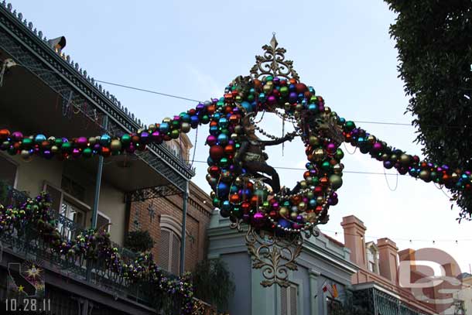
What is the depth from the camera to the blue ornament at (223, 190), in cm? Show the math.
Opposite edges: (222, 182), (222, 197)
Physical size across the view ≈ 14.7 cm
Size in the image = 197 - 182 = 15 px
Focal length ≈ 570 px
Depth = focal length · physical size / size in the image = 570 · 14.7 / 15 = 558.6 cm
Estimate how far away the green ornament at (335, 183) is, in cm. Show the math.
Opposite edges: (335, 174), (335, 190)
Physical size across the view ≈ 15.6 cm
Size in the image = 190 - 174 = 16 px
Depth = focal length · physical size / size in the image = 570 · 15.6 / 16 = 555.8 cm
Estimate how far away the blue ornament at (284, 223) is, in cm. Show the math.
Opposite edges: (277, 221), (291, 225)
Physical size across the view ≈ 13.8 cm
Size in the image = √((291 - 277)² + (225 - 221)²) = 15 px
Depth = focal length · physical size / size in the image = 570 · 13.8 / 15 = 524.4 cm
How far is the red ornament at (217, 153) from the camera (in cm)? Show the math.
Opposite edges: (216, 144), (216, 161)
Physical size across the view ≈ 15.8 cm
Size in the image = 161 - 144 = 17 px
Depth = focal length · physical size / size in the image = 570 · 15.8 / 17 = 529.8 cm
